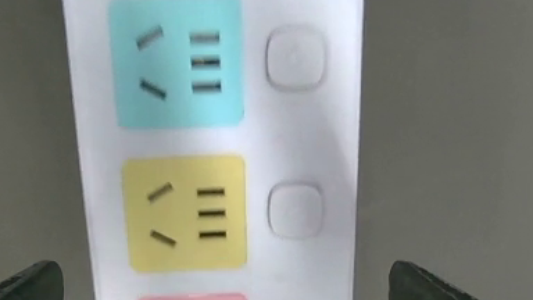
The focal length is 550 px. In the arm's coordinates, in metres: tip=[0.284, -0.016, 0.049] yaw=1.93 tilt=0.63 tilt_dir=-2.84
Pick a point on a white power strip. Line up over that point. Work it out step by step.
White power strip: at (211, 207)
Spot straight below the gripper: (221, 228)
Gap right in the picture ≈ -0.004 m
Gap up in the picture ≈ 0.025 m
Picture right, in the arm's axes = (cos(yaw), sin(yaw)) = (cos(1.93), sin(1.93)) = (-0.352, 0.936)
Picture up, in the arm's axes = (-sin(yaw), cos(yaw)) = (-0.936, -0.352)
Move = gap right * picture right + gap up * picture up = -0.004 * (-0.352, 0.936) + 0.025 * (-0.936, -0.352) = (-0.022, -0.013) m
Target = tip + move = (0.284, -0.016) + (-0.022, -0.013) = (0.262, -0.029) m
Length of the move = sqrt((-0.022)^2 + (-0.013)^2) = 0.026 m
Lined up to begin with (within 0.02 m)? 0.026 >= 0.02, so no
